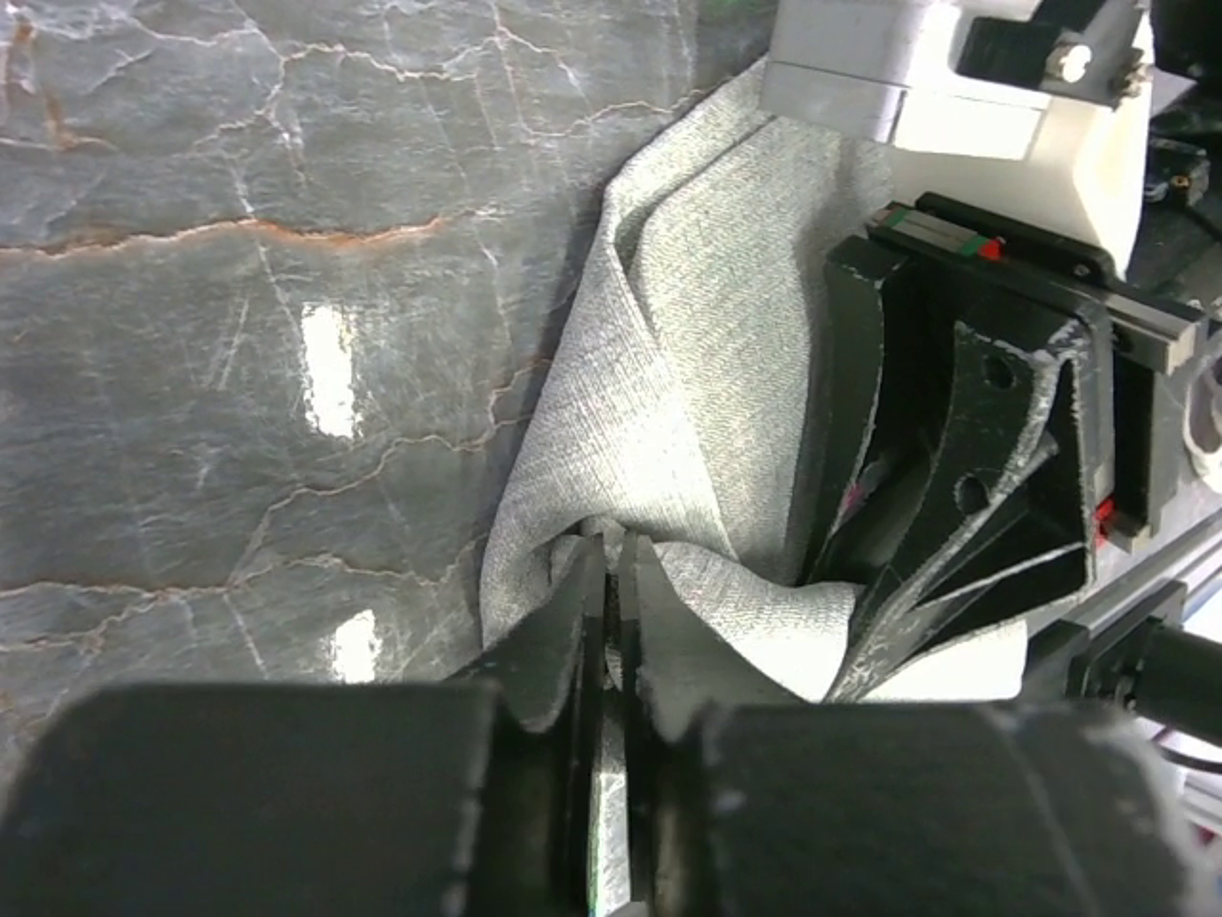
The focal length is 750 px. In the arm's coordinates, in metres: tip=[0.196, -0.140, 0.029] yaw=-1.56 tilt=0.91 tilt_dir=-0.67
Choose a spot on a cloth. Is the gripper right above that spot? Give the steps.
Cloth: pixel (673, 434)
Going straight down, the gripper lands at: (546, 526)
Offset right in the picture ≈ 0.022 m
Offset up in the picture ≈ 0.020 m
Picture right, in the arm's axes = (cos(yaw), sin(yaw)) = (cos(-1.56), sin(-1.56)) = (0.011, -1.000)
Picture up, in the arm's axes = (-sin(yaw), cos(yaw)) = (1.000, 0.011)
Move = offset right × picture right + offset up × picture up = 0.022 × (0.011, -1.000) + 0.020 × (1.000, 0.011) = (0.020, -0.022) m
Target = tip + move = (0.196, -0.140) + (0.020, -0.022) = (0.216, -0.162) m
Length of the move = √(0.020² + (-0.022)²) = 0.030 m
Lined up (within 0.02 m)? 0.030 ≥ 0.02, so no
